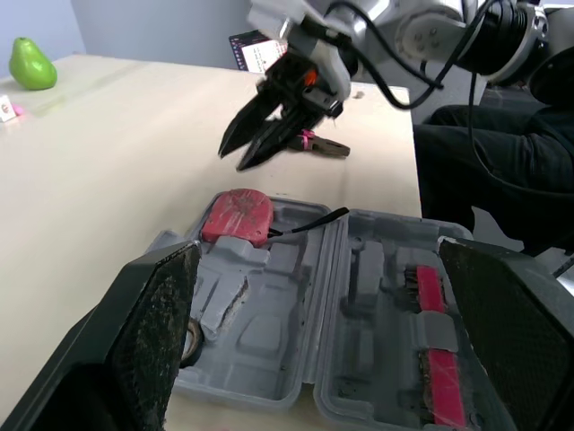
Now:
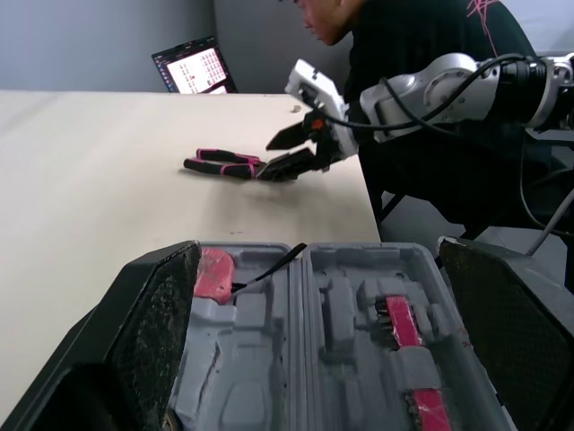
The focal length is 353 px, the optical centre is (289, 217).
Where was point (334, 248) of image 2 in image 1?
[373, 216]
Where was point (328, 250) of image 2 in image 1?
[367, 218]
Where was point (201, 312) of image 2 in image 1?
[236, 250]
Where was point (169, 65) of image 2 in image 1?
[243, 48]
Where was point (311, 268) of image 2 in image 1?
[347, 231]
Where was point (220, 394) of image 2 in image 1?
[242, 320]
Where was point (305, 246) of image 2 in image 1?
[347, 211]
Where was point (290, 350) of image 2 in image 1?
[313, 294]
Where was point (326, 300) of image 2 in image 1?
[356, 260]
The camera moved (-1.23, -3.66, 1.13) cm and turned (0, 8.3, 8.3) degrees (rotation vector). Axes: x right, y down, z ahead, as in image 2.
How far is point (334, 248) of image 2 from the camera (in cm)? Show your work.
Same point in image 1: (373, 216)
Lens distortion: small
With the camera's turn undone = (373, 216) rotated by (0, -8.3, -8.3) degrees = (320, 208)
Parallax in y = 208 - 248 = -40 px
Pixels from centre = 208 - 217 = -9 px
Depth = (focal length × move down - pixels from centre × move ahead) / parallax = (353 × (-3.66) - (-9) × 1.13) / (-40) = (-1291.98 - (-10.17)) / (-40) = -1281.81 / (-40) = 32.0 cm
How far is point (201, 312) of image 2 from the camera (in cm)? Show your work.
Same point in image 1: (236, 250)
Lens distortion: small
With the camera's turn undone = (236, 250) rotated by (0, -8.3, -8.3) degrees = (188, 262)
Parallax in y = 262 - 312 = -50 px
Pixels from centre = 262 - 217 = 45 px
Depth = (focal length × move down - pixels from centre × move ahead) / parallax = (353 × (-3.66) - 45 × 1.13) / (-50) = (-1291.98 - 50.85) / (-50) = -1342.83 / (-50) = 26.9 cm
